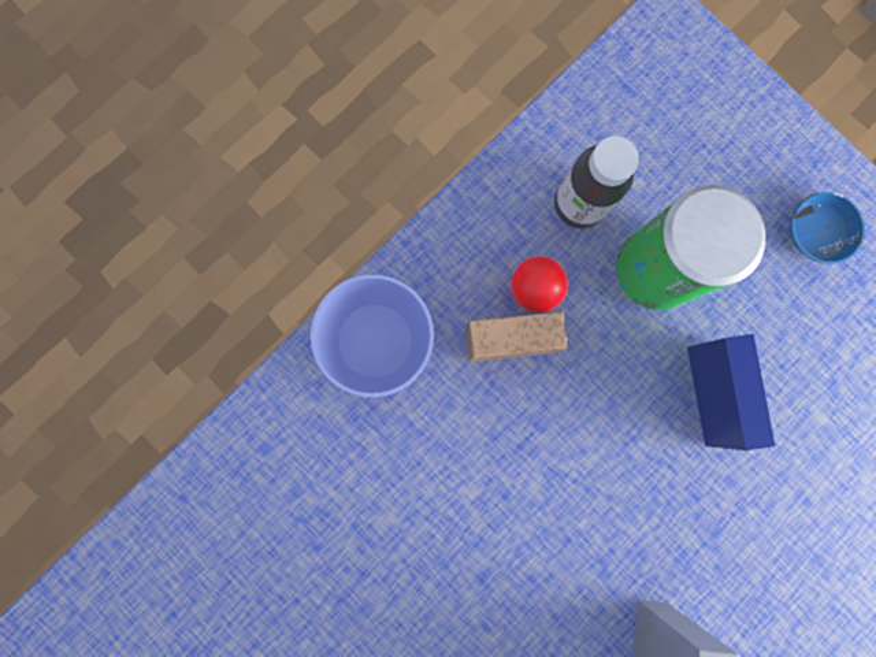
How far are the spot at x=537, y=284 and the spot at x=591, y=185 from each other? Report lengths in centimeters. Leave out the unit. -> 8.1
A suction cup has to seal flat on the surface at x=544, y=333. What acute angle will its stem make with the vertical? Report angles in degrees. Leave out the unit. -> 0
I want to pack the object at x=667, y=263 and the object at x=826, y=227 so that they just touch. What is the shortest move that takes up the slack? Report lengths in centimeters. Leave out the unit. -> 7.4
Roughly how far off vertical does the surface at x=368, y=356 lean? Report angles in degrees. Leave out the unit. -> 90
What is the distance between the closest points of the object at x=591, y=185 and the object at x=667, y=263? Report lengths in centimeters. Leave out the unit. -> 2.6
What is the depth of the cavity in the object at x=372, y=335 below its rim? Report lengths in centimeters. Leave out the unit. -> 4.1
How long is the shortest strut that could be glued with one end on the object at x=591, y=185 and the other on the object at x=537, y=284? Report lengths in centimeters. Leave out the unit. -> 3.7
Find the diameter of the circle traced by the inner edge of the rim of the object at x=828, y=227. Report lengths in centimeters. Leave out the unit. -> 5.5
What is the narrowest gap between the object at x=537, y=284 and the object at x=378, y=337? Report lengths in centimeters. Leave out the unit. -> 6.8
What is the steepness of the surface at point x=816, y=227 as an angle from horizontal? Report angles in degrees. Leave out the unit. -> 0
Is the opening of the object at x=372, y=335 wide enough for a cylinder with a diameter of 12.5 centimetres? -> no
